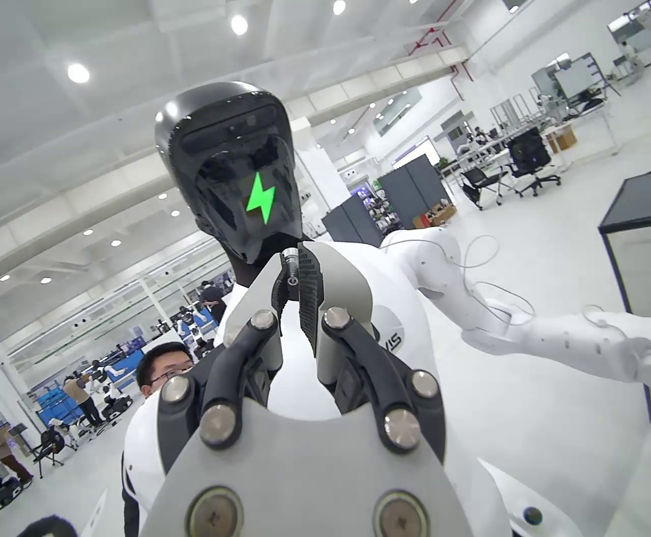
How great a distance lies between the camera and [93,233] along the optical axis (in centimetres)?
435.1

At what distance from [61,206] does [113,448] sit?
3603 millimetres

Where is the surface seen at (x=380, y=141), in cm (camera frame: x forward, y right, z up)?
(595.7, 166.6, 296.7)

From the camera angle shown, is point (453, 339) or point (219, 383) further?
point (453, 339)

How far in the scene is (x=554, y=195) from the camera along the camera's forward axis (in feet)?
8.392

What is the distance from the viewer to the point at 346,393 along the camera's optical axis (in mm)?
82

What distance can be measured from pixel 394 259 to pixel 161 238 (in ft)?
20.062

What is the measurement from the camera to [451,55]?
200.91 inches

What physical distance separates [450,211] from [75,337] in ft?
24.253

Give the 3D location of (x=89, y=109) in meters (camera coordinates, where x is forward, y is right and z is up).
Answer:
(2.959, -2.844, 1.945)

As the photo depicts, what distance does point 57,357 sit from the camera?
4673mm

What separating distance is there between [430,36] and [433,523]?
748.3 cm

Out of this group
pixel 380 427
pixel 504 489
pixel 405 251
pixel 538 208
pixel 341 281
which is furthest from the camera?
pixel 538 208

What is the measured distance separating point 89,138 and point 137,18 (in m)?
1.754

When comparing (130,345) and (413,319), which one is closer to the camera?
(413,319)

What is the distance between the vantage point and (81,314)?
4.856m

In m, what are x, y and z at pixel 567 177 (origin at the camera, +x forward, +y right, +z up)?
(2.615, 3.025, 0.983)

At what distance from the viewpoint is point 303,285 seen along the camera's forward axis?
0.123m

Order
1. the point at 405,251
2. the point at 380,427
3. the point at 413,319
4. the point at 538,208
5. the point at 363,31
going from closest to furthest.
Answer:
the point at 380,427, the point at 413,319, the point at 405,251, the point at 538,208, the point at 363,31

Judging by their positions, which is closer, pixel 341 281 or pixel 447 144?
pixel 341 281

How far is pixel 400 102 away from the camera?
5660mm

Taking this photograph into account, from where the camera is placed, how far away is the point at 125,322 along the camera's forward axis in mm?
5115

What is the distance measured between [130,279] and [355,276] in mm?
6492
